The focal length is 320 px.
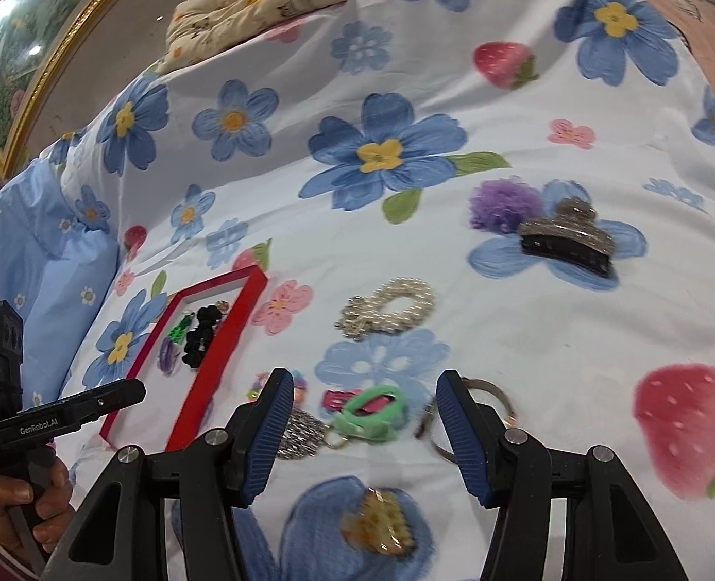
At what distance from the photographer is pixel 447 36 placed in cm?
39.9

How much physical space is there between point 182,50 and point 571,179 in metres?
0.733

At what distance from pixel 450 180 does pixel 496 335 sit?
24.0 centimetres

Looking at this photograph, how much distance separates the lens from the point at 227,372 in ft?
1.044

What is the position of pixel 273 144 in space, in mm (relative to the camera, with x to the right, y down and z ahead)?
(-157, -271, 534)

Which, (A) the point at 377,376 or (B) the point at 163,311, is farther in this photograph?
(B) the point at 163,311

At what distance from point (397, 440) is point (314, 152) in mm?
504

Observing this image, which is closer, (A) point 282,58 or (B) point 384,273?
(B) point 384,273

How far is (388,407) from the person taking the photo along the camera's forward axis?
0.202m

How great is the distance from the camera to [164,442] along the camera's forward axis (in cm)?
28.0

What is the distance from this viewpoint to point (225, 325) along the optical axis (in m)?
0.336

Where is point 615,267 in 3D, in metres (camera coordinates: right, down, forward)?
(0.218, -0.021, 0.203)

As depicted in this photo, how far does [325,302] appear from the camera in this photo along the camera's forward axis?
32.8 cm

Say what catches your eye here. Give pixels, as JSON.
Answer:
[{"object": "green ring", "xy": [370, 411]}]

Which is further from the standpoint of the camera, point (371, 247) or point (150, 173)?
point (150, 173)

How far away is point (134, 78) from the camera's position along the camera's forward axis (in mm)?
589

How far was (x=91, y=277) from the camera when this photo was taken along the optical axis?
617 mm

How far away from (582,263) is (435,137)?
0.328m
